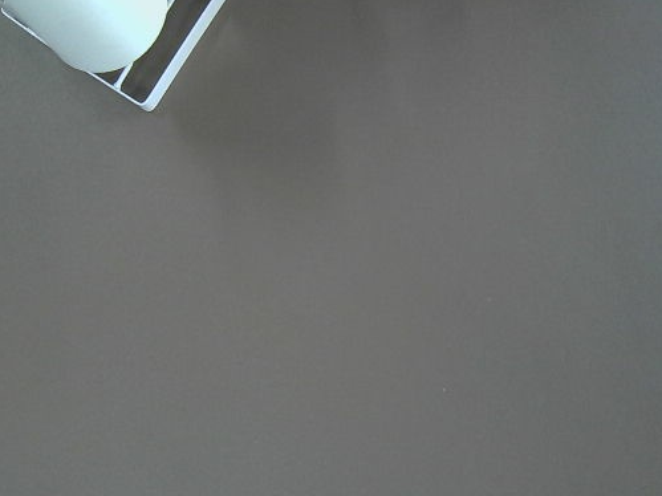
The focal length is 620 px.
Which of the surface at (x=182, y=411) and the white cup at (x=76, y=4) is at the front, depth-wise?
white cup at (x=76, y=4)
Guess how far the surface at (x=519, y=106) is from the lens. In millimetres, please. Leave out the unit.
407
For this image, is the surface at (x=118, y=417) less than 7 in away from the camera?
nope
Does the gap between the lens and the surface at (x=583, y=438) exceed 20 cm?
yep
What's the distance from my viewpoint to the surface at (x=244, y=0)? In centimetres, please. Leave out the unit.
43.2
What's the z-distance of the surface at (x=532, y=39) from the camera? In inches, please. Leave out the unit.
16.2
